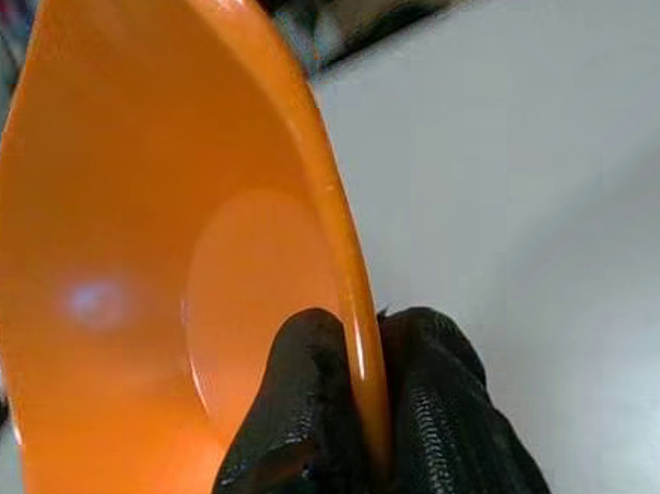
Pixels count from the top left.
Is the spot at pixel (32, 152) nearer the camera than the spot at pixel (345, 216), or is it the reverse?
spot at pixel (345, 216)
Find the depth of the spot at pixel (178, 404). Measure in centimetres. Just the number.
19.8
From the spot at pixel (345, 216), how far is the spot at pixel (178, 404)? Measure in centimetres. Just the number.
14.6
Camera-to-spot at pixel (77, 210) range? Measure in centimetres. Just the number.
18.1
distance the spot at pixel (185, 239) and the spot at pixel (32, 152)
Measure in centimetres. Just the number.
4.8
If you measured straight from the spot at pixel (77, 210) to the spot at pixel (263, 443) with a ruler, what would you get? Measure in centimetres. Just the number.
13.8
